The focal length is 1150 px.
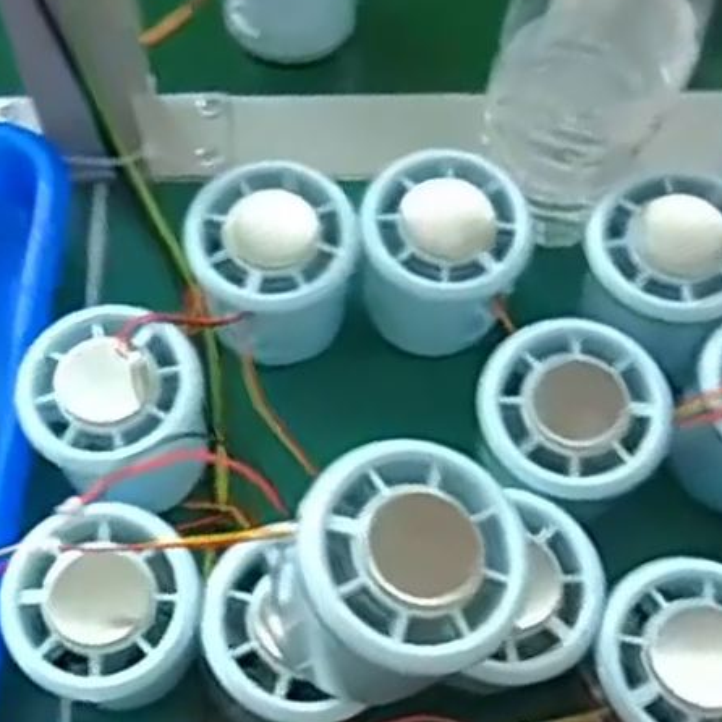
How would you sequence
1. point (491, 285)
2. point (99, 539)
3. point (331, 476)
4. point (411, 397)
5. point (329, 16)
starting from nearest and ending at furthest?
point (331, 476), point (99, 539), point (491, 285), point (411, 397), point (329, 16)

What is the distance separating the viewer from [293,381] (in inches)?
16.97

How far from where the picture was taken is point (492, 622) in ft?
0.909

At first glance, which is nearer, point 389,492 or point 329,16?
point 389,492

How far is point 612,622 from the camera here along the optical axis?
1.111ft

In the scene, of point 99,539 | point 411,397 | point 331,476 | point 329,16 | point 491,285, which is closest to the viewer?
point 331,476

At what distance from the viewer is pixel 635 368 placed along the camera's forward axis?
365 mm

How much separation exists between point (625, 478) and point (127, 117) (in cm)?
22.2

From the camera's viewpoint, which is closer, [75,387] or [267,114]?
[75,387]

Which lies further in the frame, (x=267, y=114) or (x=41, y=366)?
(x=267, y=114)

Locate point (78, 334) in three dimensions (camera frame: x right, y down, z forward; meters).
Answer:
(-0.091, -0.009, 0.367)

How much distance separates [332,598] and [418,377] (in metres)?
0.165

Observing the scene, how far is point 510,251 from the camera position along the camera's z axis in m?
0.390

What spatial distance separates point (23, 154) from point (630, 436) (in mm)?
243

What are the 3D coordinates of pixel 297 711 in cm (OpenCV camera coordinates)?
(-1.8, 9.7, 31.7)

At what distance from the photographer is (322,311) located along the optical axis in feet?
1.398

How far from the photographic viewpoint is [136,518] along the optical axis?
1.124 ft

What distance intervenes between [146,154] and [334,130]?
0.077m

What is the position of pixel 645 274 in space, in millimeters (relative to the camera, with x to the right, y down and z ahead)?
(93, -28, 383)

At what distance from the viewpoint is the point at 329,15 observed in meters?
0.473

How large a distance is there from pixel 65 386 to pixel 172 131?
0.116 metres

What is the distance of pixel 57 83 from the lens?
15.45 inches

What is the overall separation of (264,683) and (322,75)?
2.006ft
